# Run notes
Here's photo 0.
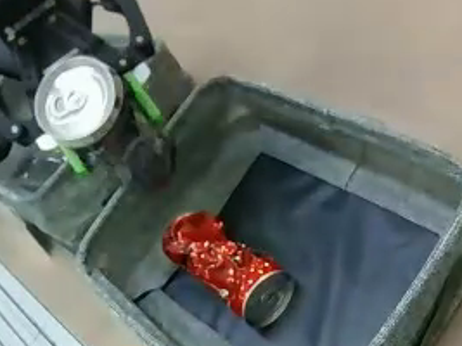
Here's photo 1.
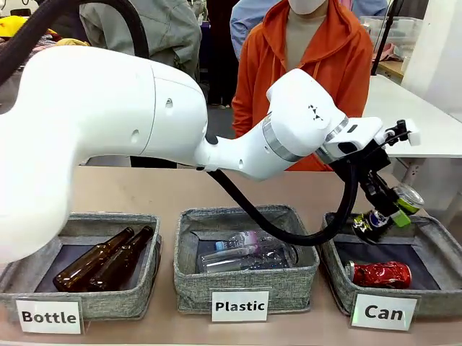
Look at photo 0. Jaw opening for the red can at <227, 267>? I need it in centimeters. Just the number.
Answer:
4.5
